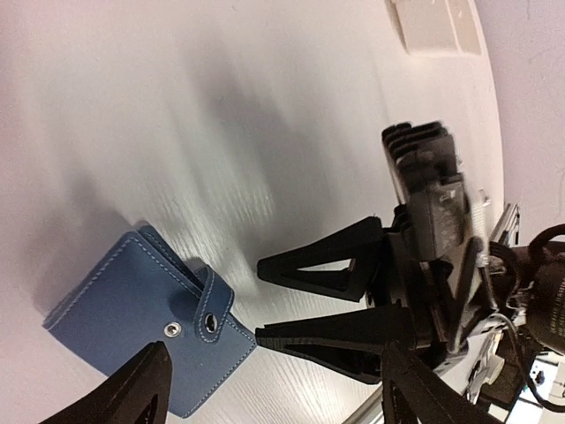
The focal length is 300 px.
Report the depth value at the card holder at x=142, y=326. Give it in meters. 0.133 meters.
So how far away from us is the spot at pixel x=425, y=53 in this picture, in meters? 0.256 meters.
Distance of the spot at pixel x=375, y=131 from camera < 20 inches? Yes.
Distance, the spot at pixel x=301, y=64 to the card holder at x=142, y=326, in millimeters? 191 millimeters.
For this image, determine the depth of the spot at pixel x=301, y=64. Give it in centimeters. 19.5 centimeters.
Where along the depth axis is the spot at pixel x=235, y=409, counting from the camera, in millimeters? 194 millimeters.
